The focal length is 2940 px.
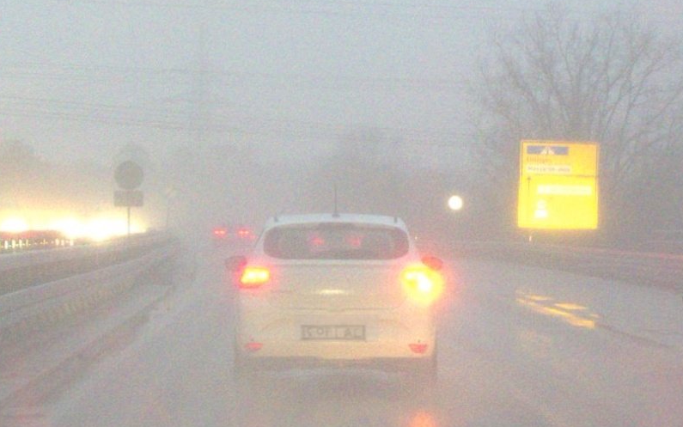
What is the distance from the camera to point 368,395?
76.8ft

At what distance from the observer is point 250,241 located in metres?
23.4

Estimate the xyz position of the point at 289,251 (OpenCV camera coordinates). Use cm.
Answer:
(-41, 30, 2338)

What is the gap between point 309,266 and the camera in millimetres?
23460

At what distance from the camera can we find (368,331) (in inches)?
921

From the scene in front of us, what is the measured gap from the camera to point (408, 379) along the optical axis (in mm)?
23460

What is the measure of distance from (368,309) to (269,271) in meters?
0.84

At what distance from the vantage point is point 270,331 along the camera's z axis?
23453mm

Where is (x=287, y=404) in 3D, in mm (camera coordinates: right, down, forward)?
(-434, 1506, 23418)

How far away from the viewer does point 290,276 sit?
23.5 meters

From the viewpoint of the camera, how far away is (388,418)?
76.9 feet

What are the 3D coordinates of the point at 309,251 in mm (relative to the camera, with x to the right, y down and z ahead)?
(-255, 303, 23501)

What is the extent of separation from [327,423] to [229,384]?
0.84m

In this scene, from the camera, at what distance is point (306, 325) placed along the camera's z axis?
77.0ft

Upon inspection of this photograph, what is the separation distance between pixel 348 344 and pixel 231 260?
1148 mm

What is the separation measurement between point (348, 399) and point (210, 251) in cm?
160
